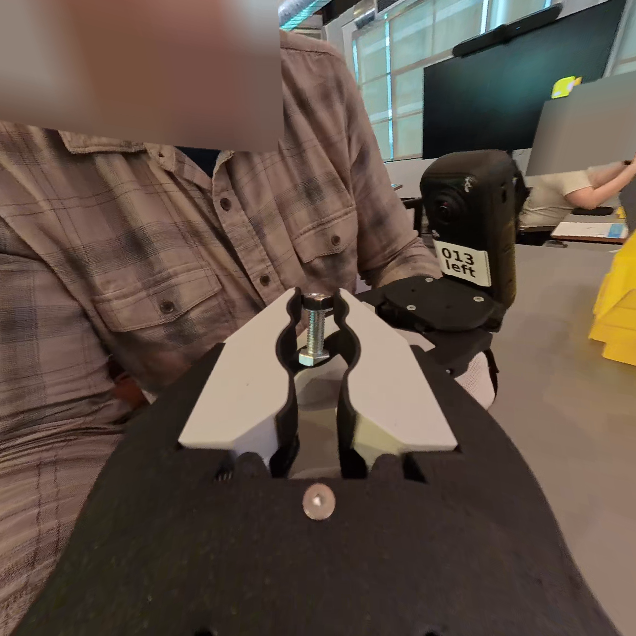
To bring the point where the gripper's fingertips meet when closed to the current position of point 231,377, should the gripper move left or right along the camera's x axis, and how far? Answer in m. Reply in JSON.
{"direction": "left", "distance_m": 0.026}

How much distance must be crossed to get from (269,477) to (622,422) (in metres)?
0.373

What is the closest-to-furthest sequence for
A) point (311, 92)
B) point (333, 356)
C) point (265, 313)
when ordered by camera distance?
1. point (265, 313)
2. point (333, 356)
3. point (311, 92)

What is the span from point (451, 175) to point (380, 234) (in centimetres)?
27.4

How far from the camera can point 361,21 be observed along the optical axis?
13.086ft

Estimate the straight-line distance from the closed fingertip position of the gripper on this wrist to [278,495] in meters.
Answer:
0.113

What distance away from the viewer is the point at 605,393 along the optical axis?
285 mm

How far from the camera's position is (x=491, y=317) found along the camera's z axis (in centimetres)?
16.1

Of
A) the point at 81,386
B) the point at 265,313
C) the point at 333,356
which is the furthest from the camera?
the point at 81,386

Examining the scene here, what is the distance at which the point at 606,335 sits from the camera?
0.303 metres

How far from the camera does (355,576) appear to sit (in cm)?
4.1

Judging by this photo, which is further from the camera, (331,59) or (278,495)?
(331,59)

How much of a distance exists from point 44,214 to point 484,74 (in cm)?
410.6

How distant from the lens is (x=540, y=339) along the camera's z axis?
1.202ft

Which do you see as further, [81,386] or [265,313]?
[81,386]

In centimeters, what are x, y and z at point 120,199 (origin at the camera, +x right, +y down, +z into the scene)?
(-18.5, -11.1, 24.9)

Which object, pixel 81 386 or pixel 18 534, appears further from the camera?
pixel 81 386

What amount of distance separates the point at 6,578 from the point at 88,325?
0.609 ft

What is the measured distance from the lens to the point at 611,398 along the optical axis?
0.279 metres

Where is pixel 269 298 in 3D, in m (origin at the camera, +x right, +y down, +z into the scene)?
(-0.061, -0.025, 0.334)

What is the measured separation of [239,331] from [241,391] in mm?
29

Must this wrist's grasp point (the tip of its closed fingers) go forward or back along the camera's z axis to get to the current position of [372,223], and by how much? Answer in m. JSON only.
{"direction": "forward", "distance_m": 0.245}

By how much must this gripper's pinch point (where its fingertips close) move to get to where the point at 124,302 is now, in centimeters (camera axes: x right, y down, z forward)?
(-19.1, -0.1, 11.0)

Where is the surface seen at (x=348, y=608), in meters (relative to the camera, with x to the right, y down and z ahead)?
(0.004, 0.042, 0.038)

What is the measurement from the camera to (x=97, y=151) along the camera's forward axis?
0.237m

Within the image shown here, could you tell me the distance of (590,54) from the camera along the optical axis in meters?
2.280

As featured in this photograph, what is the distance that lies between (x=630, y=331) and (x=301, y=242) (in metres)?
0.377
